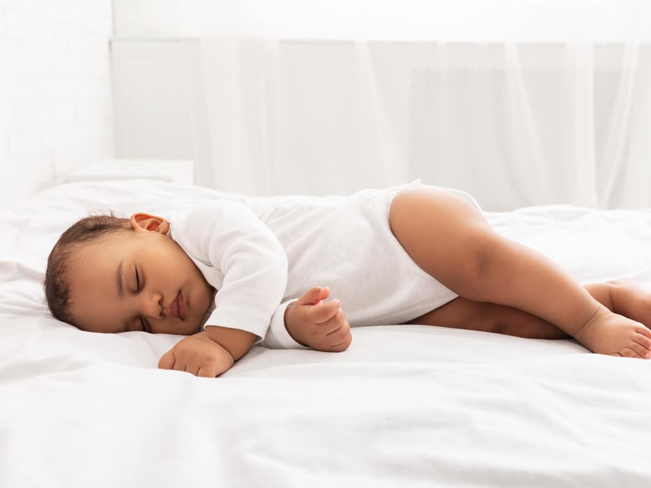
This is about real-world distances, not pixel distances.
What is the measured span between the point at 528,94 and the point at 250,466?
2.78m

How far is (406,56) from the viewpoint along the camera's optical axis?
9.68 ft

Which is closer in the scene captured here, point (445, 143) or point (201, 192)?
point (201, 192)

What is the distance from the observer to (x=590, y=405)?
0.65 meters

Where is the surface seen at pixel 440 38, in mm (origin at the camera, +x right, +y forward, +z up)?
(558, 2947, 993)

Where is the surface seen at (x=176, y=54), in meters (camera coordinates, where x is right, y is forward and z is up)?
(-0.74, 3.04, 0.94)

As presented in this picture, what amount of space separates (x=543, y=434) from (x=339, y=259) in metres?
0.54

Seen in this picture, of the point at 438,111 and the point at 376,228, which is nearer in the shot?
the point at 376,228

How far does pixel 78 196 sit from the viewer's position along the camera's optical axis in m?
1.67

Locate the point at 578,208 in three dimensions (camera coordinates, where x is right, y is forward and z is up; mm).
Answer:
(696, 1675, 97)

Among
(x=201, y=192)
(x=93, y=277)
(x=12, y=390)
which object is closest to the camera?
(x=12, y=390)

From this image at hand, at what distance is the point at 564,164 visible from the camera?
9.70ft

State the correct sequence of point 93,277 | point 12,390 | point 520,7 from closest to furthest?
point 12,390 < point 93,277 < point 520,7

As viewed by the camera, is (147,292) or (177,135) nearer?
(147,292)

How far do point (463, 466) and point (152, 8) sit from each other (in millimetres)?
3048

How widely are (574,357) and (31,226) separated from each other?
1234 mm

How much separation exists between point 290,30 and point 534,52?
1175mm

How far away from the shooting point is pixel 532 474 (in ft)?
1.67

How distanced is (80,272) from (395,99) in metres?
2.28

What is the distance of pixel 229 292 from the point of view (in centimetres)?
93

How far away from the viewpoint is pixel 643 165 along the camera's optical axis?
293 cm

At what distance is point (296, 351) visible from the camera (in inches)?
35.2

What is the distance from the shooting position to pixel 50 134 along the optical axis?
226cm
